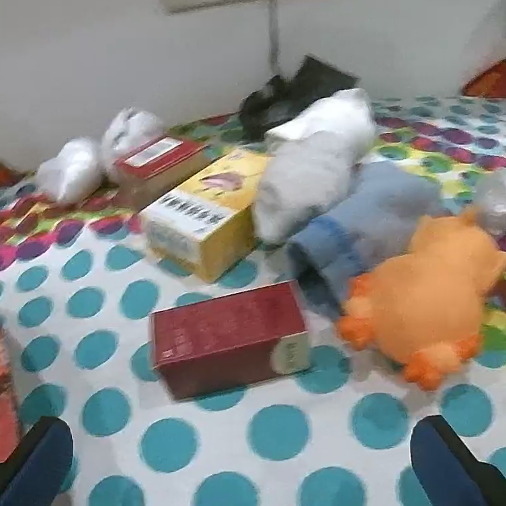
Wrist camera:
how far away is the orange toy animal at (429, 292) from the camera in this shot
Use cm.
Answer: 14.1 centimetres, roughly.
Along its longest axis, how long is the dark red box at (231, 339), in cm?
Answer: 6.0 centimetres.
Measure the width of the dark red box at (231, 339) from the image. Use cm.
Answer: 3.9 centimetres, roughly.
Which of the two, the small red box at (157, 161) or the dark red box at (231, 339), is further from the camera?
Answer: The small red box.
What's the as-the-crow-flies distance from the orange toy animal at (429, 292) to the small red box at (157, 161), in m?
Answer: I'd say 0.174 metres.
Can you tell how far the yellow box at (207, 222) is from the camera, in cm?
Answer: The depth is 20.9 centimetres.
